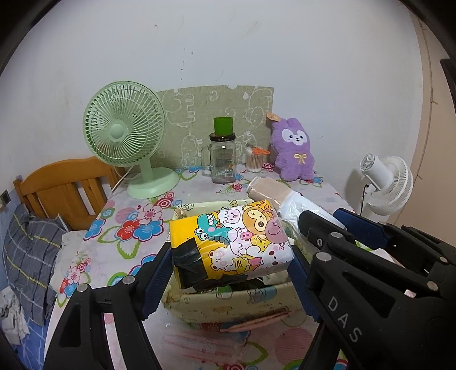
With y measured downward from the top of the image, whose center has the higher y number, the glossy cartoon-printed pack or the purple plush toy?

the glossy cartoon-printed pack

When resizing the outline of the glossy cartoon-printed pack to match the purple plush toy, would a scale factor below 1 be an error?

yes

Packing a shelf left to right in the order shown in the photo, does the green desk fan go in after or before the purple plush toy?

before

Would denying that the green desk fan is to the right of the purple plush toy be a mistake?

no

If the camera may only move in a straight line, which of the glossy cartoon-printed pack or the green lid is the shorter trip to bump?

the glossy cartoon-printed pack

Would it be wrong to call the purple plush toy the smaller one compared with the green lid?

yes

